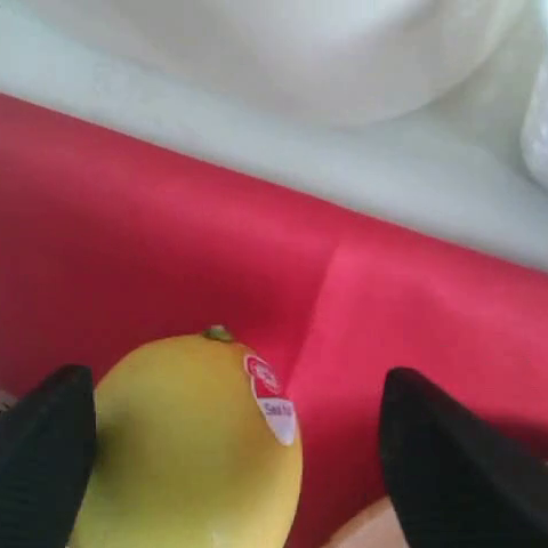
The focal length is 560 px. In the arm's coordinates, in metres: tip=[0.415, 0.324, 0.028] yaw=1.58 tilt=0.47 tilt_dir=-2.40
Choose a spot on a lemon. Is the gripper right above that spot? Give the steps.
Lemon: at (199, 462)
Going straight down, the gripper lands at: (245, 408)
Gap right in the picture ≈ -0.006 m
Gap up in the picture ≈ -0.008 m
Picture right, in the arm's axes = (cos(yaw), sin(yaw)) = (cos(1.58), sin(1.58)) = (-0.009, 1.000)
Picture up, in the arm's axes = (-sin(yaw), cos(yaw)) = (-1.000, -0.009)
Move = gap right · picture right + gap up · picture up = -0.006 · (-0.009, 1.000) + (-0.008) · (-1.000, -0.009) = (0.008, -0.006) m
Target = tip + move = (0.415, 0.324) + (0.008, -0.006) = (0.423, 0.318) m
Length of the move = √(0.008² + (-0.006)²) = 0.010 m
Lined up (within 0.02 m)? 0.010 < 0.02, so yes
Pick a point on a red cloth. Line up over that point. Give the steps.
Red cloth: at (45, 240)
Going straight down, the gripper lands at: (245, 408)
Gap right in the picture ≈ -0.080 m
Gap up in the picture ≈ 0.036 m
Picture right, in the arm's axes = (cos(yaw), sin(yaw)) = (cos(1.58), sin(1.58)) = (-0.009, 1.000)
Picture up, in the arm's axes = (-sin(yaw), cos(yaw)) = (-1.000, -0.009)
Move = gap right · picture right + gap up · picture up = -0.080 · (-0.009, 1.000) + 0.036 · (-1.000, -0.009) = (-0.035, -0.080) m
Target = tip + move = (0.415, 0.324) + (-0.035, -0.080) = (0.380, 0.244) m
Length of the move = √((-0.035)² + (-0.080)²) = 0.087 m
Lined up before moving (within 0.02 m)? 0.087 ≥ 0.02, so no
